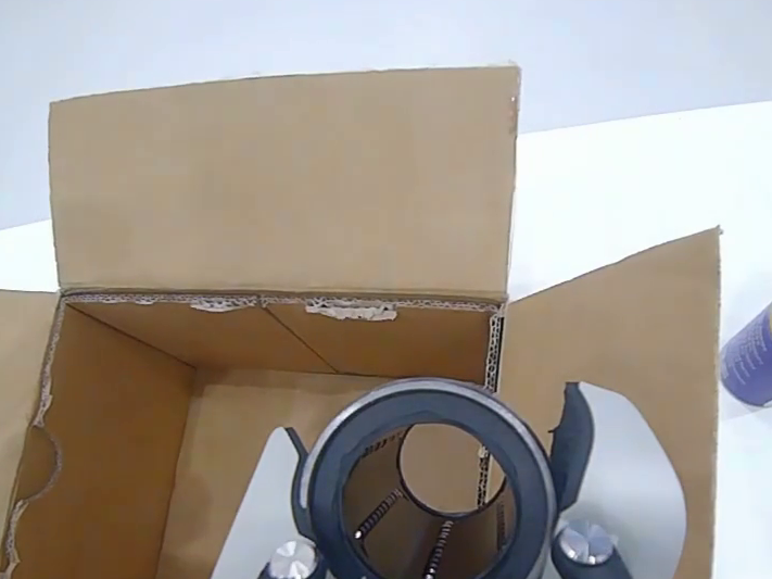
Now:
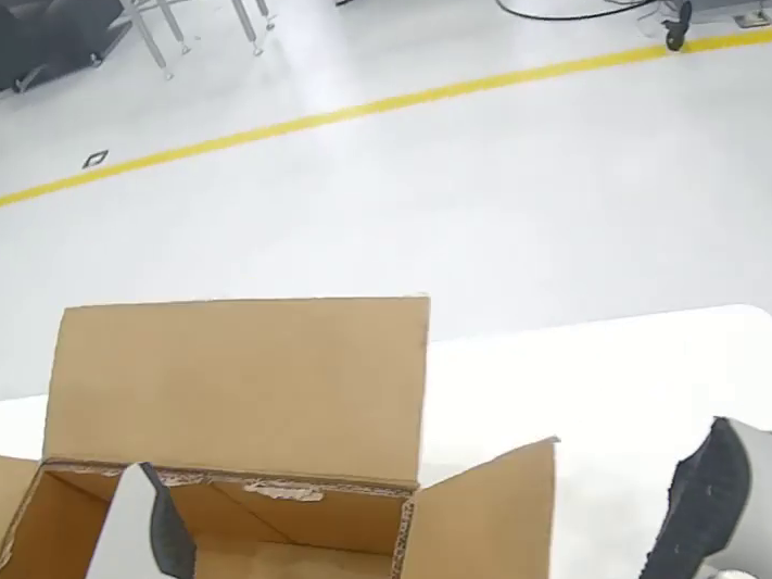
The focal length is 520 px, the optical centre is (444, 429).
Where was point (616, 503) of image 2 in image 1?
hidden
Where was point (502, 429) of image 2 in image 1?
[549, 242]
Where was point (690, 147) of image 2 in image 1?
out of view
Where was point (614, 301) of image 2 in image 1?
[625, 101]
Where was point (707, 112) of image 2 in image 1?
out of view
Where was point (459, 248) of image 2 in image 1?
[447, 34]
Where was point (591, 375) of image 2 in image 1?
[646, 179]
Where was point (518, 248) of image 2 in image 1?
[516, 34]
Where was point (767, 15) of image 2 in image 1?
out of view
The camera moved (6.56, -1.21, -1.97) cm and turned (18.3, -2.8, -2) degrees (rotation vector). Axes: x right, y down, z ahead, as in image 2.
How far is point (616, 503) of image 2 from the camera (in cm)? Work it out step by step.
Match in image 1: hidden, so can't triangulate
Depth ≈ 44.5 cm
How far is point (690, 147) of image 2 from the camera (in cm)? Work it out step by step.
Match in image 1: out of view, so can't triangulate
Depth ≈ 167.7 cm
